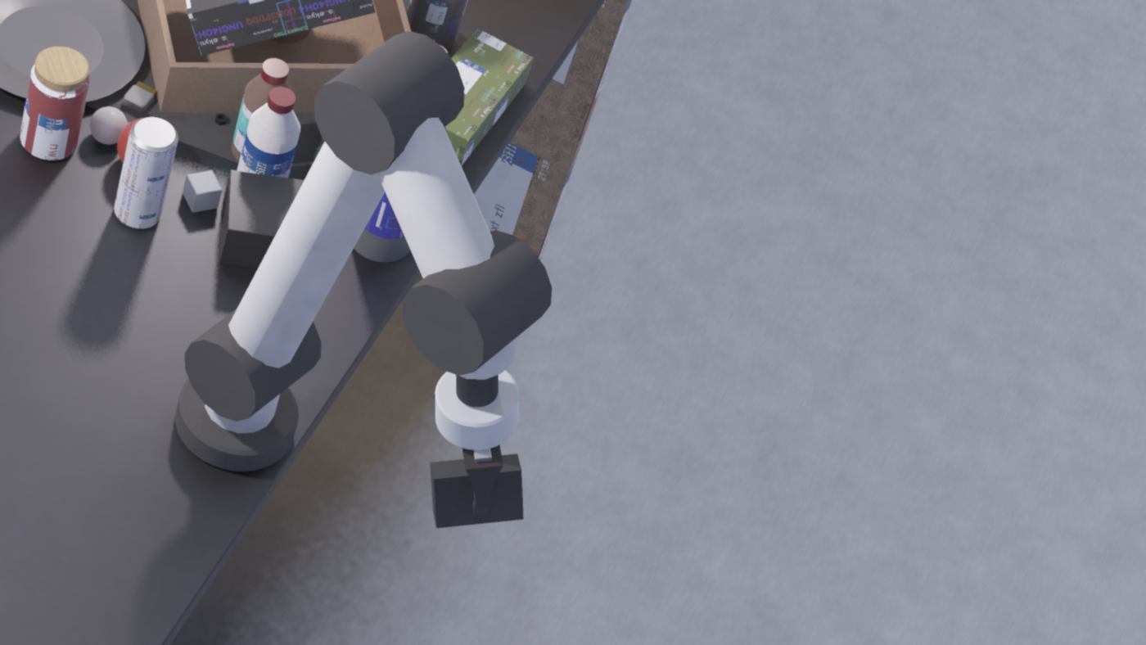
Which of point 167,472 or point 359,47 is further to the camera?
point 359,47

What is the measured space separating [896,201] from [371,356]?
94.3 centimetres

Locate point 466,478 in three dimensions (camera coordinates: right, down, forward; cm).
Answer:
(-10.7, 15.8, 340.3)

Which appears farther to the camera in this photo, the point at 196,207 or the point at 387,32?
the point at 387,32

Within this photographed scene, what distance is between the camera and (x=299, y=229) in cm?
332.9

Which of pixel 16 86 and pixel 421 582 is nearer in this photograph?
pixel 16 86

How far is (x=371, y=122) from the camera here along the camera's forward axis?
3.152 m

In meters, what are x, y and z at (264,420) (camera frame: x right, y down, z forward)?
(-0.329, 0.104, 3.586)

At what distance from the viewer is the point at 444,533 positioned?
14.958 feet

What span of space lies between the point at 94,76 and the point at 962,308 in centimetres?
165.8

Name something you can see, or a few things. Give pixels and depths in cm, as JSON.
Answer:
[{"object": "box", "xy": [461, 493], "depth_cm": 341.1}, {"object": "plug", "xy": [139, 96], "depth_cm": 390.4}]

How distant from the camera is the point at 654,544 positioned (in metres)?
4.635

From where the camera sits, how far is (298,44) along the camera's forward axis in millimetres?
4038

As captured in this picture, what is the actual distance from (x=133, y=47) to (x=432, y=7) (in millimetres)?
362

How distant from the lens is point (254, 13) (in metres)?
3.865

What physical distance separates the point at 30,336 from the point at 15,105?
34.7 centimetres

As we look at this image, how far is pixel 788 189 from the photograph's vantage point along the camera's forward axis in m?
5.162

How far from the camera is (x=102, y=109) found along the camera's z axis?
384.0cm
